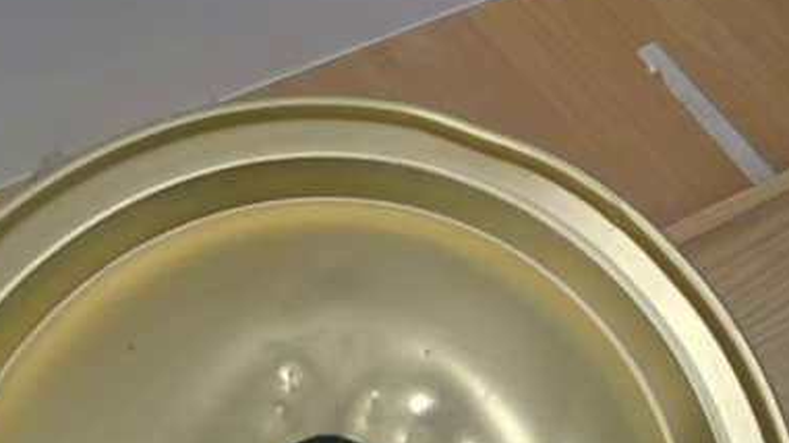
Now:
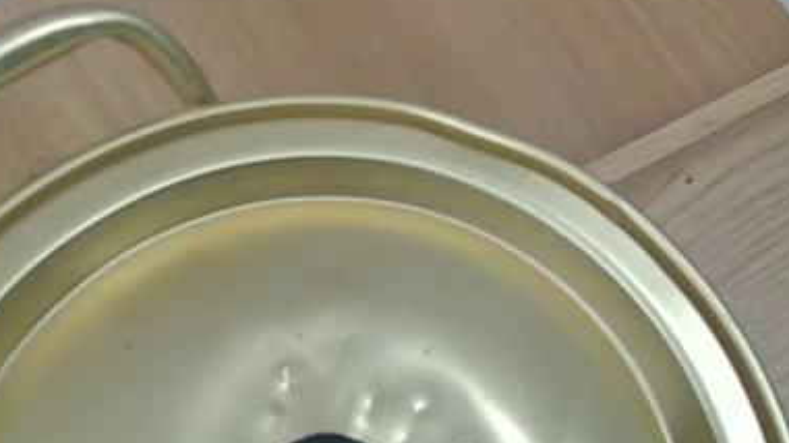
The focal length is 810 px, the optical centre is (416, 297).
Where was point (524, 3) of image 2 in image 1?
hidden
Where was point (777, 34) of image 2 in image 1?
[718, 174]
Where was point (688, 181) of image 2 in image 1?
hidden
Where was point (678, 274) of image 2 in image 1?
moved
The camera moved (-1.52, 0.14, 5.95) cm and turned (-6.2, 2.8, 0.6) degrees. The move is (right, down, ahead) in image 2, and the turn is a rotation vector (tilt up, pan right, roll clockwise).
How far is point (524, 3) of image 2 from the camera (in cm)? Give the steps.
Match in image 1: hidden, so can't triangulate
Depth ≈ 27.2 cm
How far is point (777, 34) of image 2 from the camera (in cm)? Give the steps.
Match in image 1: (718, 174)
Lens distortion: small
Without the rotation = (718, 174) rotated by (6.2, -2.8, -0.6) degrees = (678, 82)
Parallax in x = 678 - 777 = -99 px
Pixels from centre = 678 - 416 = 262 px
Depth = (focal length × move right - pixels from centre × move ahead) / parallax = (810 × (-1.52) - 262 × 5.95) / (-99) = (-1231.2 - 1558.9) / (-99) = -2790.1 / (-99) = 28.2 cm
